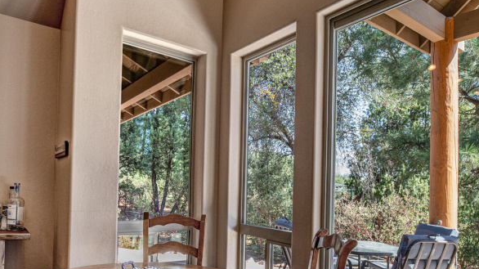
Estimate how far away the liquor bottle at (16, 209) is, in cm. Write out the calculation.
Edge pixels: (16, 183), (15, 230)
True size ≈ 36.3 cm
Apparent size = sqrt((16 - 15)^2 + (230 - 183)^2) = 47 px
Focal length ≈ 350 px
Depth = focal length * true size / apparent size = 350 * 36.3 / 47 = 270.3 cm
